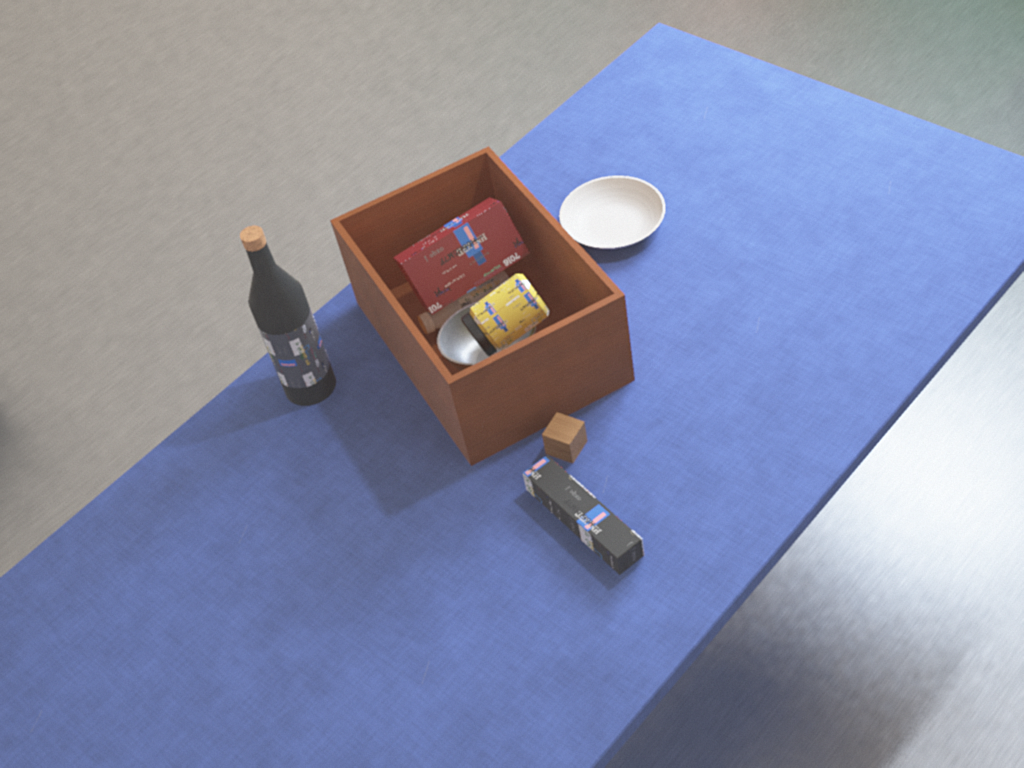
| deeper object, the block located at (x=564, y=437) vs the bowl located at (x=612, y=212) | The bowl |
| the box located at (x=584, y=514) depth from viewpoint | 172 cm |
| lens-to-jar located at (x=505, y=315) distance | 181 cm |
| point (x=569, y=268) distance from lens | 190 cm |
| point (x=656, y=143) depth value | 223 cm |
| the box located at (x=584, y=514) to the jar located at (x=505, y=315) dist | 29 cm |
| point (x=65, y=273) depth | 319 cm |
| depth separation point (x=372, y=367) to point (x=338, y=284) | 105 cm |
